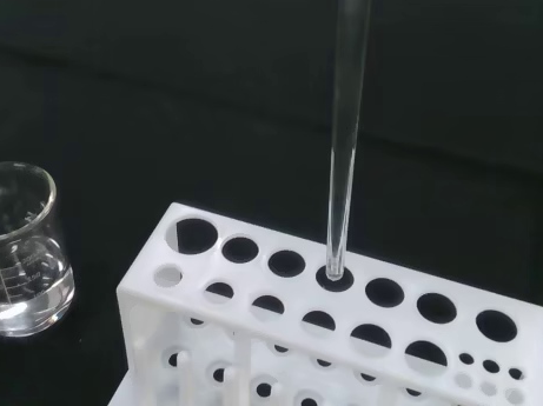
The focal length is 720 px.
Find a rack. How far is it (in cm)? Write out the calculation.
Position in the image: (260, 283)
Edge pixels: (119, 304), (534, 304)
Apparent size = 534 - 119 = 415 px
True size: about 22.9 cm
Distance from the camera = focal length * true size / apparent size = 720 * 22.9 / 415 = 39.7 cm
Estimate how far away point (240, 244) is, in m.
0.437
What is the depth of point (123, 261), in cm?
52.3
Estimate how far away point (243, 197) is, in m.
0.577
